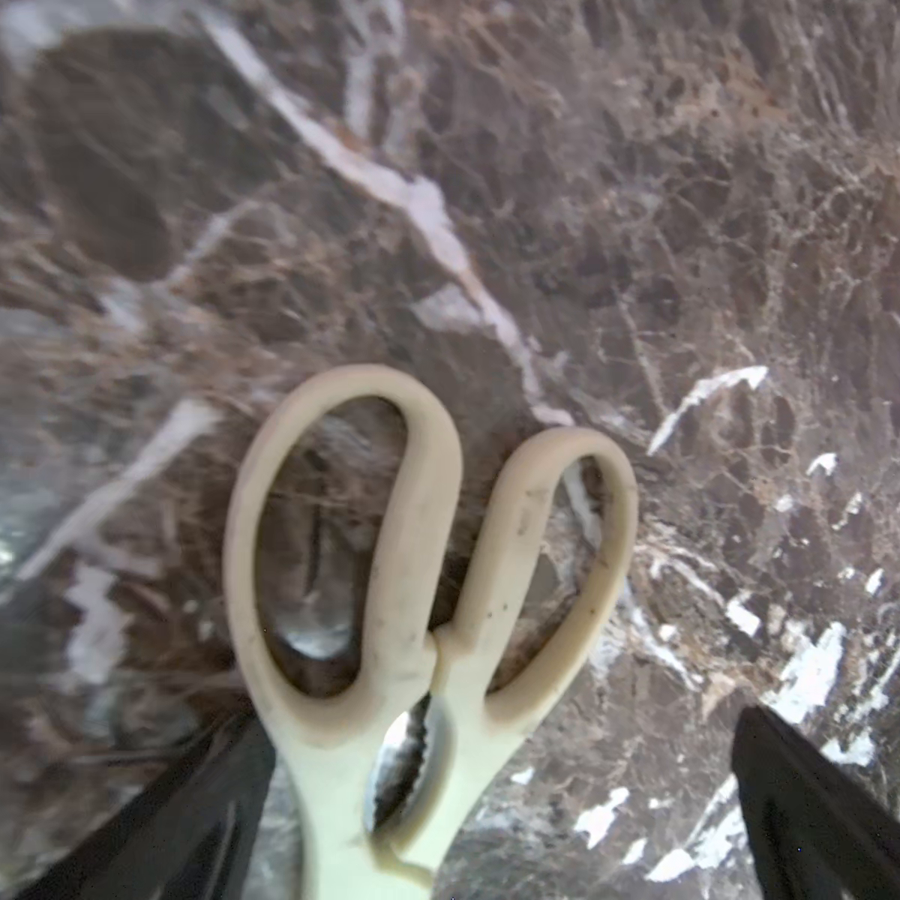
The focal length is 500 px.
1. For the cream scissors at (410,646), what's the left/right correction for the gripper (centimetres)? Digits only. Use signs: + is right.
-1.7
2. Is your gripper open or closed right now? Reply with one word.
Open
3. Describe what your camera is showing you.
A pair of cream-handled scissors lies on a dark brown, marble-like surface with white and pinkish veins. The handles are in view, while the rest of the scissors runs off the bottom of the picture. Dark gripper fingers show at the lower left and lower right.
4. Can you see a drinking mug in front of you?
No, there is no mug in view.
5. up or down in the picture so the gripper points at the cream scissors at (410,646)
up
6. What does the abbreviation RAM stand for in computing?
Random-access memory
